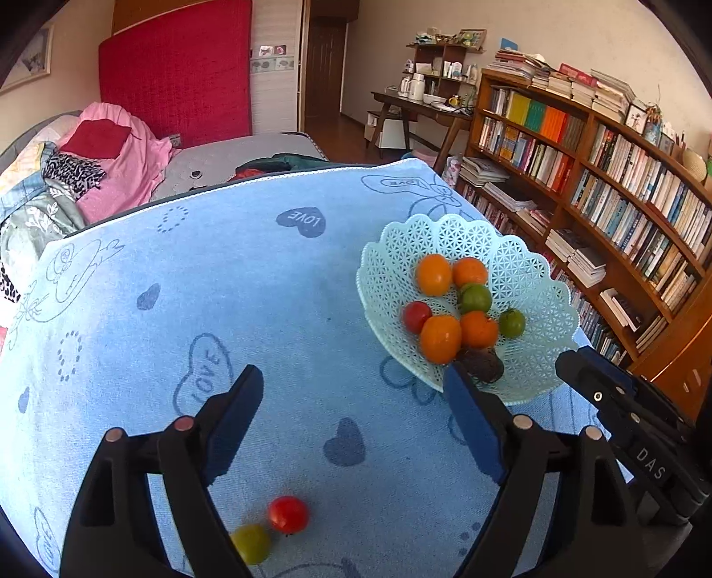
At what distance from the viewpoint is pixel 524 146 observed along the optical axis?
1.167m

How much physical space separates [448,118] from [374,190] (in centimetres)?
147.7

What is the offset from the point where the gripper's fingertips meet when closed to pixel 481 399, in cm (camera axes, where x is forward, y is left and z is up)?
(-4.6, -4.6, -0.3)

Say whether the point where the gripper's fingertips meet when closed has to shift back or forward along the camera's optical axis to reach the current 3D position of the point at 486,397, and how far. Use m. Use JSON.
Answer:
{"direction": "back", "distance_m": 0.045}

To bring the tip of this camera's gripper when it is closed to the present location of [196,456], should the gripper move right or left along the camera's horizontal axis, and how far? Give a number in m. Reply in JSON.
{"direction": "left", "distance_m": 0.045}

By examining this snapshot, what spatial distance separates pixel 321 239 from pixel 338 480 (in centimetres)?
25.8

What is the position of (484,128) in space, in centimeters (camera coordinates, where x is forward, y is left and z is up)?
(139.6, -85.8, 108.4)

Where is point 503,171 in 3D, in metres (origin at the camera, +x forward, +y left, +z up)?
(1.482, -0.993, 0.812)

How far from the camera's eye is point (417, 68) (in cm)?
183.5

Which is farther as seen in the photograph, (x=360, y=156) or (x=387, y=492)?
(x=360, y=156)

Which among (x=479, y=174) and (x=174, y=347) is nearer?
(x=174, y=347)

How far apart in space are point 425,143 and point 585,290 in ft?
6.484

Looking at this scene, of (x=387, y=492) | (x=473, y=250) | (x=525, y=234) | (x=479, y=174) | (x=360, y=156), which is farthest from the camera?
(x=360, y=156)

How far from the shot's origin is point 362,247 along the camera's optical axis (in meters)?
0.318

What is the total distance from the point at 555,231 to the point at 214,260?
145.5 cm

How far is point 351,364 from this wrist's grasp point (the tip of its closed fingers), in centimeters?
9.5

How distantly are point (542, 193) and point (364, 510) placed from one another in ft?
5.804

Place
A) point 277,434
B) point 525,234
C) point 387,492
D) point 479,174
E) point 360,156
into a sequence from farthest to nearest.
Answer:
point 360,156 → point 479,174 → point 525,234 → point 277,434 → point 387,492

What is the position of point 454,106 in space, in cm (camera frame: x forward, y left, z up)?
(148.1, -70.7, 130.3)

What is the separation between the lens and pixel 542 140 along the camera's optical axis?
3.318 feet

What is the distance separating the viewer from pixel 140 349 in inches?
7.88

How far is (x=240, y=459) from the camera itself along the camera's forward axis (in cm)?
15.9

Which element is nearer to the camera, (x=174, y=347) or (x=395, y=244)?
(x=174, y=347)

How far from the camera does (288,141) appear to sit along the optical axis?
1.695 metres

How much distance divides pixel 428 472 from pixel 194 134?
3.156 meters

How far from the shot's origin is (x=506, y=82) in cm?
104.8

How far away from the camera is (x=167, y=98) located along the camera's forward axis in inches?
68.47
